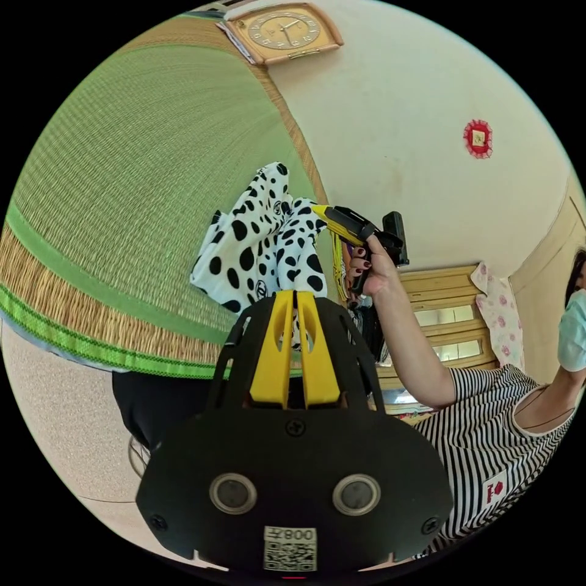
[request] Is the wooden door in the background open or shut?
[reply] Shut
[request] What's the as-the-crow-flies distance from pixel (324, 354) to the spot at (256, 257)? Reply in plain English.
[reply] As the crow flies, pixel (324, 354) to the spot at (256, 257) is 18.2cm.
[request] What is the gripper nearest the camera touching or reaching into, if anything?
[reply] A black-and-white spotted cloth
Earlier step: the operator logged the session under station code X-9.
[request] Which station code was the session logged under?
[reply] The session was logged under station code X-9.
[request] Is the spot at (256, 257) farther from the camera than pixel (301, 153), or is it the other way around? Reply in plain English.
[reply] In terms of distance to the camera, between the spot at (256, 257) and pixel (301, 153) the larger belongs to pixel (301, 153).
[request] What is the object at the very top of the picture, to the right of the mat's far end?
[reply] A clock
